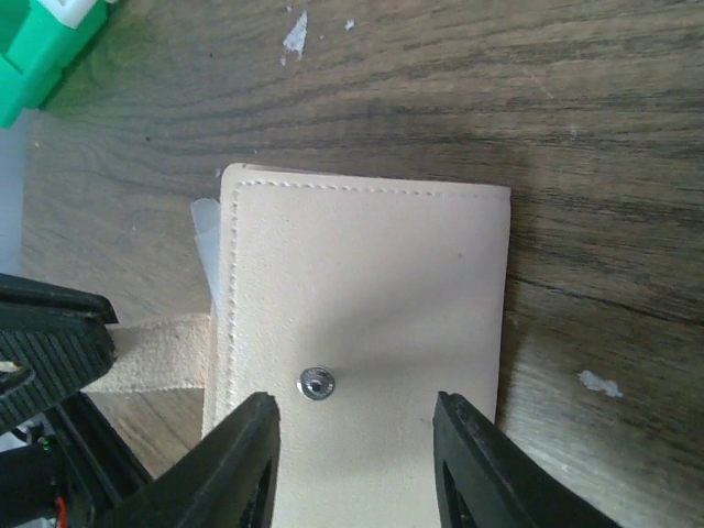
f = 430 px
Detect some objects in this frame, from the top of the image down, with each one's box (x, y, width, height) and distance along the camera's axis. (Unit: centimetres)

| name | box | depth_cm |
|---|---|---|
| green plastic object | [0, 0, 108, 128] | 33.0 |
| beige leather wallet | [89, 164, 420, 364] | 10.8 |

